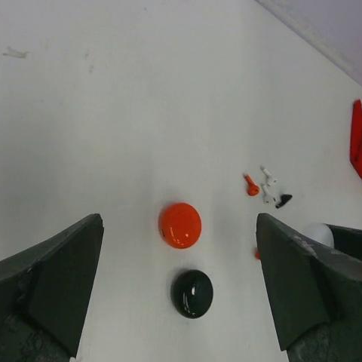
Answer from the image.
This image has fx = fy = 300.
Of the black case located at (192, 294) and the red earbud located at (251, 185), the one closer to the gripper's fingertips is the black case.
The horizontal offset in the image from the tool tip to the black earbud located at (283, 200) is 159 mm to the right.
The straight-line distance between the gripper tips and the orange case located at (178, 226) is 159 mm.
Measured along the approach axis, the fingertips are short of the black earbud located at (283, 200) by 183 mm.
